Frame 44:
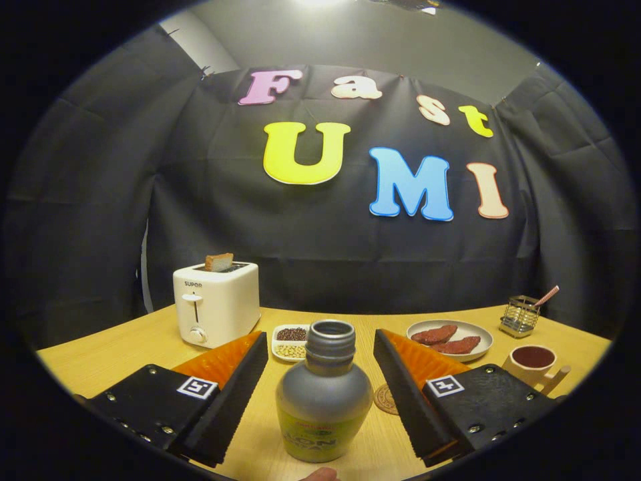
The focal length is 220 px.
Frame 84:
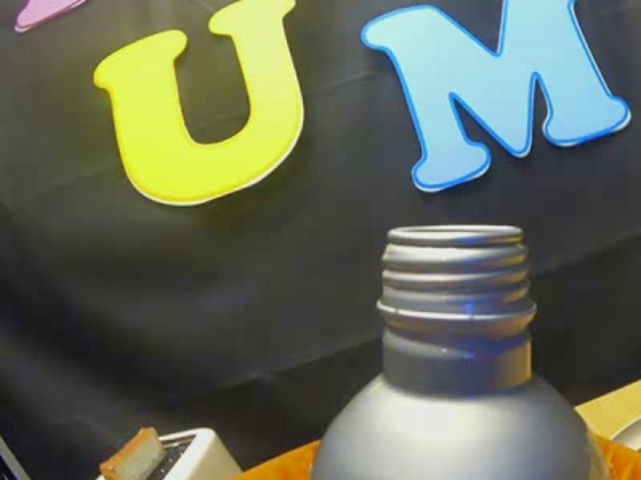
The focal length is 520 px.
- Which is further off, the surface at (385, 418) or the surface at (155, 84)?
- The surface at (155, 84).
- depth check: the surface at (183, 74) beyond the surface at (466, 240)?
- Yes.
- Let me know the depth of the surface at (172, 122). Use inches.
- 26.4 inches.
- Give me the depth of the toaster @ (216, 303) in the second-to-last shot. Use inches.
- 12.0 inches.
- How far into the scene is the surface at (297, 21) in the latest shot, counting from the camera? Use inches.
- 26.2 inches.
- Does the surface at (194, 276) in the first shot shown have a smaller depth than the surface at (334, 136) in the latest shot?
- Yes.
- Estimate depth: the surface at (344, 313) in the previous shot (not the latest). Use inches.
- 25.7 inches.
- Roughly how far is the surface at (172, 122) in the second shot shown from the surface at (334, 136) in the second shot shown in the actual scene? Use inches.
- 8.7 inches.
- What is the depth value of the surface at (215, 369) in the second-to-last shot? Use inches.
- 3.3 inches.
